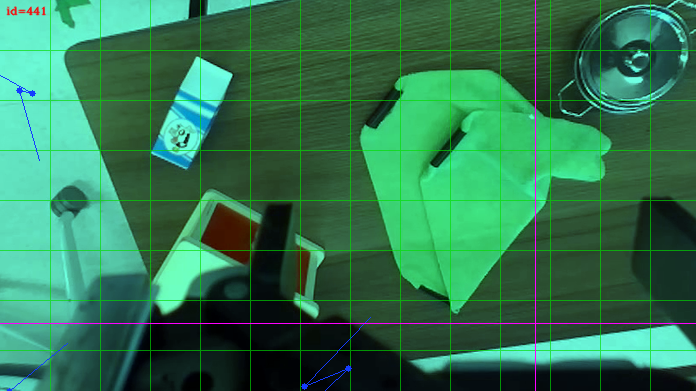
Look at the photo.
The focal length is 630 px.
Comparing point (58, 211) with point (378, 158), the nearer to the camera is point (378, 158).
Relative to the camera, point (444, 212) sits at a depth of 67.6 cm.
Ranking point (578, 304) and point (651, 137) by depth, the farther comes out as point (578, 304).
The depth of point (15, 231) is 158.4 cm.
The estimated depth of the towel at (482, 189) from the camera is 65.6 cm.
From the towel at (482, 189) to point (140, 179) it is 37.1 cm.
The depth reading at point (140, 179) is 69.6 cm.
